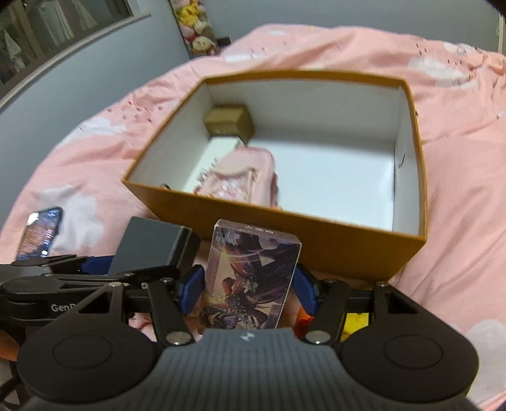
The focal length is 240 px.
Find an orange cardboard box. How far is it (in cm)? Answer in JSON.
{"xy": [319, 230], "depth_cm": 16.3}
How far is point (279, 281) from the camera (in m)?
0.133
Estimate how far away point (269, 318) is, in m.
0.134
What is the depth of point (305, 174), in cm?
31.2
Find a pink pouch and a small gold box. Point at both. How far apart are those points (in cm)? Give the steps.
Pink pouch: at (240, 180), depth ≈ 27.0 cm
Small gold box: at (229, 121), depth ≈ 33.2 cm
Offset in the image plane ≈ 9.9 cm
Depth offset = 33.2 - 27.0 = 6.2 cm
Distance = √(offset in the image plane² + depth offset²) = √(9.9² + 6.2²) = 11.7 cm
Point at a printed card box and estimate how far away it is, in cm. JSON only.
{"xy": [249, 279], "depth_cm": 13.4}
